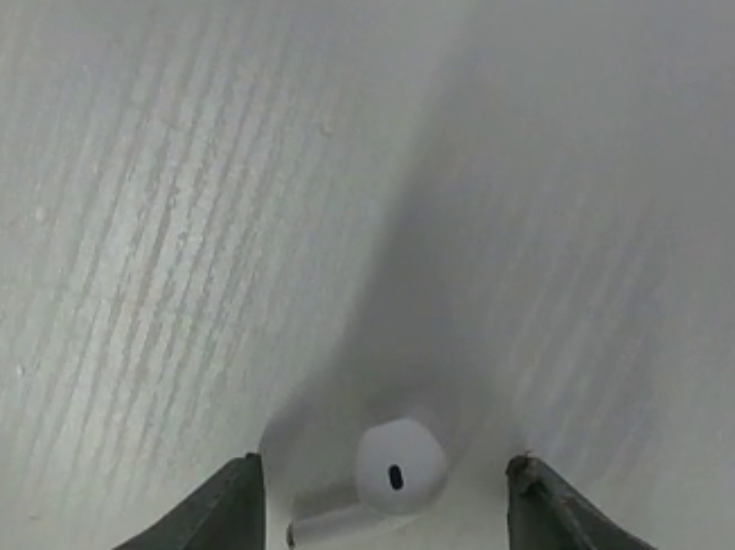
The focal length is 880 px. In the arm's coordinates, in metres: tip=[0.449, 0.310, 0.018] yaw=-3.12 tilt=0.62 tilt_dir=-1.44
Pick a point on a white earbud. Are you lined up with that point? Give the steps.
White earbud: pixel (400, 472)
Going straight down, the gripper lands at: (385, 474)
Offset right in the picture ≈ 0.002 m
Offset up in the picture ≈ 0.001 m
Picture right, in the arm's axes = (cos(yaw), sin(yaw)) = (cos(-3.12), sin(-3.12)) = (-1.000, -0.022)
Picture up, in the arm's axes = (-sin(yaw), cos(yaw)) = (0.022, -1.000)
Move = offset right × picture right + offset up × picture up = 0.002 × (-1.000, -0.022) + 0.001 × (0.022, -1.000) = (-0.002, -0.001) m
New position = tip + move = (0.449, 0.310) + (-0.002, -0.001) = (0.447, 0.309) m
Distance to move = √((-0.002)² + (-0.001)²) = 0.002 m
Lined up (within 0.02 m)? 0.002 < 0.02, so yes
